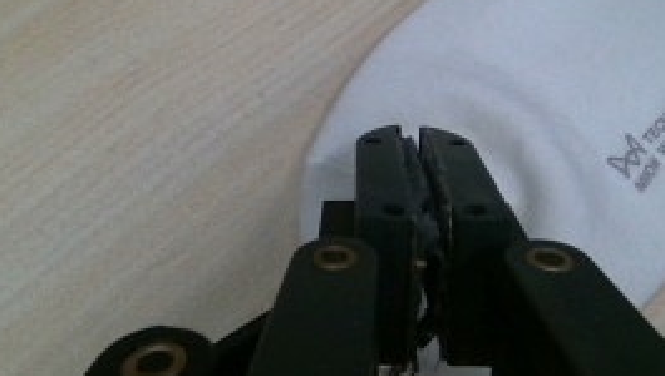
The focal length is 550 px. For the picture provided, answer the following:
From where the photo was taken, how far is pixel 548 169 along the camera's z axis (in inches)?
4.72

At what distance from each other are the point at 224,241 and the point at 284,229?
1.2cm

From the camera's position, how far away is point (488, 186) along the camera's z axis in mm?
80

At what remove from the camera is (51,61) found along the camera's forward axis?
0.119 m

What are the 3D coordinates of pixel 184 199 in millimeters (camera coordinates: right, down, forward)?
(-30, 2, 112)

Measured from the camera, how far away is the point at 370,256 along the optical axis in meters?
0.067

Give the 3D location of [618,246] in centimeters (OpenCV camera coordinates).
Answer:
(6.2, 1.3, 11.5)

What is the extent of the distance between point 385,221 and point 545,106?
7.2 cm

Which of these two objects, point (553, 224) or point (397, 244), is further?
point (553, 224)

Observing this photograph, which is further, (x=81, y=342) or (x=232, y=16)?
(x=232, y=16)

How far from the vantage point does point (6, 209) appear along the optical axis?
4.28 inches

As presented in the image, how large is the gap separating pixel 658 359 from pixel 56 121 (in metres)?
0.113

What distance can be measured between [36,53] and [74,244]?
0.144ft

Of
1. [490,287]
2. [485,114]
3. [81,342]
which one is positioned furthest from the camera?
[485,114]

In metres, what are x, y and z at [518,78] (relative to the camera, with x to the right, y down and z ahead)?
(0.045, -0.026, 0.127)

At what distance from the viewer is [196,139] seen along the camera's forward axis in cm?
11.6

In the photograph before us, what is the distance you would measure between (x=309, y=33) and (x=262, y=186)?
0.039 meters

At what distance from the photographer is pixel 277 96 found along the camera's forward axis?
12.1 centimetres

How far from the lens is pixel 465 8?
0.434ft

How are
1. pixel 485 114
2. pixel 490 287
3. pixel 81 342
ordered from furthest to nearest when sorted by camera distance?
1. pixel 485 114
2. pixel 81 342
3. pixel 490 287

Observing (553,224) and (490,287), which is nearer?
(490,287)

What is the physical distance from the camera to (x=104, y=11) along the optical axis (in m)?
0.124

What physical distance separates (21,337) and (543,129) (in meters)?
0.114
